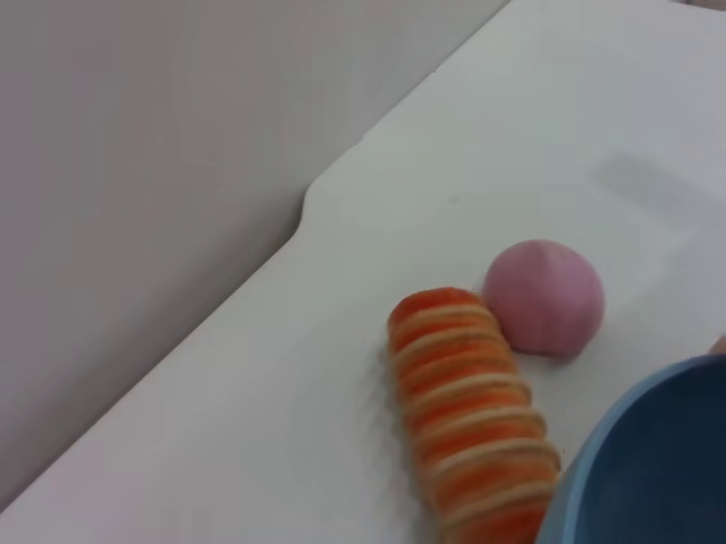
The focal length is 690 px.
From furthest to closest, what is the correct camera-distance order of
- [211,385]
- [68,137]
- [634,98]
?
[634,98] > [211,385] > [68,137]

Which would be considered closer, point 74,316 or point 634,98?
point 74,316

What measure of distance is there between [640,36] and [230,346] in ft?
1.511

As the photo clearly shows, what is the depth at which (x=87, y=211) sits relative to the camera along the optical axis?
0.340 metres

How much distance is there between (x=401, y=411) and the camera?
0.358m

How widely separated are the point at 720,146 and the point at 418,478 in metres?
0.338

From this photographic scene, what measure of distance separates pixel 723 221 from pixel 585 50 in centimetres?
23.1

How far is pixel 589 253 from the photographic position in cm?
43.0

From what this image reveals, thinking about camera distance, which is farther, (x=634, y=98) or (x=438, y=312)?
(x=634, y=98)

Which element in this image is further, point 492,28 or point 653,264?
point 492,28

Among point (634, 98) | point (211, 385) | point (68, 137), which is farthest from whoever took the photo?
point (634, 98)

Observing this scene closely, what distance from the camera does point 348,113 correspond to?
0.506 m

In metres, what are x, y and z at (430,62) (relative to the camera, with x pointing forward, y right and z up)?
(0.589, 0.064, 0.181)

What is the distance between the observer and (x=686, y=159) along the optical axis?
1.598 feet

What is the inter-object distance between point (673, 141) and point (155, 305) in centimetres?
37.7

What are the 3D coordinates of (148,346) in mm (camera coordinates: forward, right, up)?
(418, -125, -43)

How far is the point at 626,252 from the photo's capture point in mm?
428

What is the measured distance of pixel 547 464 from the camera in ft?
0.980

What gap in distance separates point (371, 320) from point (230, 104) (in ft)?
0.485

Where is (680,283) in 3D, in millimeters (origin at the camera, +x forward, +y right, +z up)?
(407, 189, -5)

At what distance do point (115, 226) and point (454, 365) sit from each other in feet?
0.613

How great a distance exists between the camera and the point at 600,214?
1.487 feet

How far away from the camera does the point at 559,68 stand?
1.923 feet
